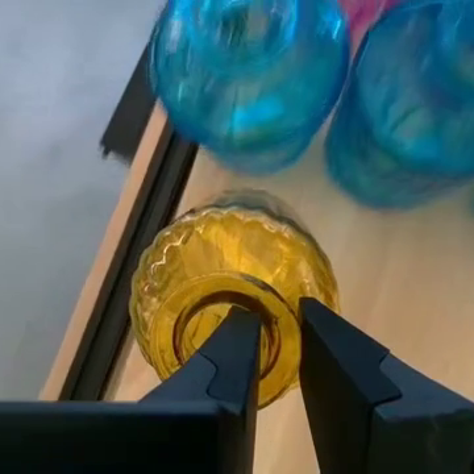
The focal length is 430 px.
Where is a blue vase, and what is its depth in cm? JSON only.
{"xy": [248, 54], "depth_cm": 13.2}
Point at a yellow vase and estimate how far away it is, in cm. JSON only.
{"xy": [236, 256], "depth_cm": 10.2}
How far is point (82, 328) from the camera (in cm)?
24.9
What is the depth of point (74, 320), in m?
0.259
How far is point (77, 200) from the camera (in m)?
1.132
